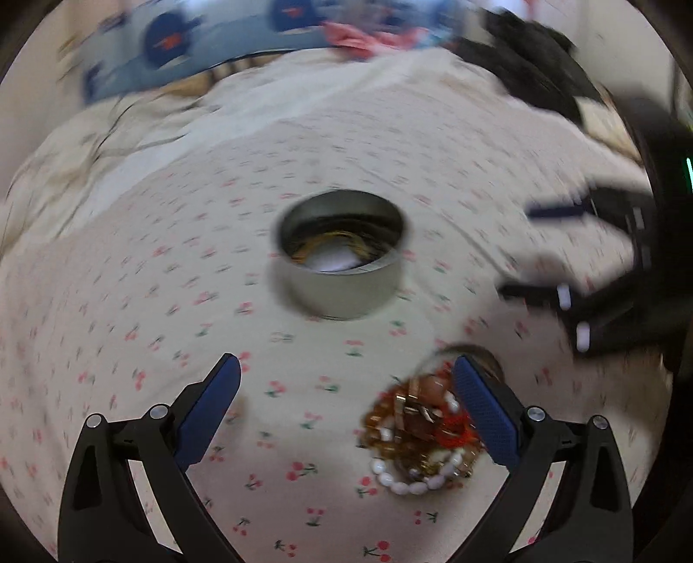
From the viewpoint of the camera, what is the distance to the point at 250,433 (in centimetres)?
14.3

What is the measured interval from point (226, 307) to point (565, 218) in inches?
10.97

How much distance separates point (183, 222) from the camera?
263mm

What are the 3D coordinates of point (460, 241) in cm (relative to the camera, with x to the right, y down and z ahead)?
(10.4, -3.7, 22.3)

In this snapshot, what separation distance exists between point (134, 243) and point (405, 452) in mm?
346

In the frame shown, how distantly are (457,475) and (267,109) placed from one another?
0.640 metres

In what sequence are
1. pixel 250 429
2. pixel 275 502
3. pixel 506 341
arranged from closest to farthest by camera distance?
pixel 275 502
pixel 250 429
pixel 506 341

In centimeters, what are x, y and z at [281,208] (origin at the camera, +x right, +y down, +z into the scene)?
(-6.7, -8.0, 27.4)

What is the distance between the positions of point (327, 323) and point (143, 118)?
845 millimetres

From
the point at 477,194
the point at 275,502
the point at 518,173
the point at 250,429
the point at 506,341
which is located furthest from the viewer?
the point at 518,173

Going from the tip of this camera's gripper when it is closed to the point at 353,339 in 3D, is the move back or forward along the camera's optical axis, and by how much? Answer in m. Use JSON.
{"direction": "forward", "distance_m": 0.049}

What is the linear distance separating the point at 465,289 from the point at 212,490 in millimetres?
235

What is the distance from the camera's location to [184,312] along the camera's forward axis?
0.191 metres

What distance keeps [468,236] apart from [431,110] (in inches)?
13.57

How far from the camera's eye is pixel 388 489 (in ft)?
0.388

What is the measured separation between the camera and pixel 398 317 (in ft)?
0.618

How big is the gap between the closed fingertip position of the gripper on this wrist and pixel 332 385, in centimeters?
4.3

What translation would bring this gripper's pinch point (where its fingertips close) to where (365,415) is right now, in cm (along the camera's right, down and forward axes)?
(1.3, 4.6, 1.8)

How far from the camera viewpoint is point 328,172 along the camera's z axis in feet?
0.998

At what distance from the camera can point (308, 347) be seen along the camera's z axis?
0.177 metres

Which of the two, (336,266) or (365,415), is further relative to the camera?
(336,266)

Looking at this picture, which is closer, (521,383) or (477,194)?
(521,383)

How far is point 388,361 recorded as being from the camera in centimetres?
16.9

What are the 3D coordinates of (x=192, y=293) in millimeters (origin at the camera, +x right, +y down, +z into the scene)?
(-131, 9, 204)

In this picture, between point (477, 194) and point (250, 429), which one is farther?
point (477, 194)

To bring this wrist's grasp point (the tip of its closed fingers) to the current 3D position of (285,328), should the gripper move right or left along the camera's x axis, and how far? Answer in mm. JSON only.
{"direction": "left", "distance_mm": 42}

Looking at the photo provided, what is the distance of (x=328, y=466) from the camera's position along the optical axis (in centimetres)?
13.1
